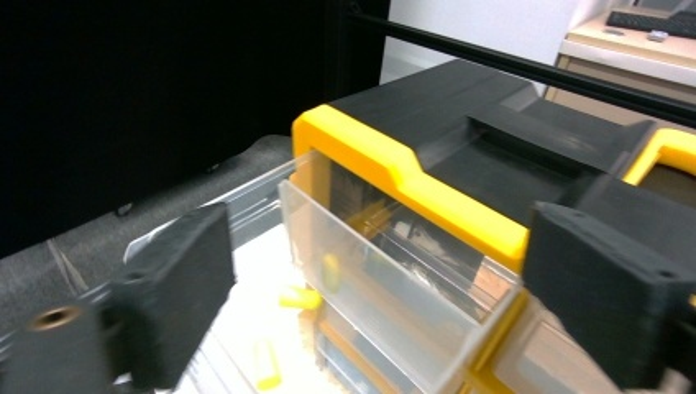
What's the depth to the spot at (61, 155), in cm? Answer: approximately 111.0 cm
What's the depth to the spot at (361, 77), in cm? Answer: approximately 150.9 cm
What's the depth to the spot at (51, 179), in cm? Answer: approximately 113.3 cm
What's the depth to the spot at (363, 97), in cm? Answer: approximately 20.2 cm
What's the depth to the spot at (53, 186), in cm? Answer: approximately 114.6 cm
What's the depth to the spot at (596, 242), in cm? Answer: approximately 7.5 cm
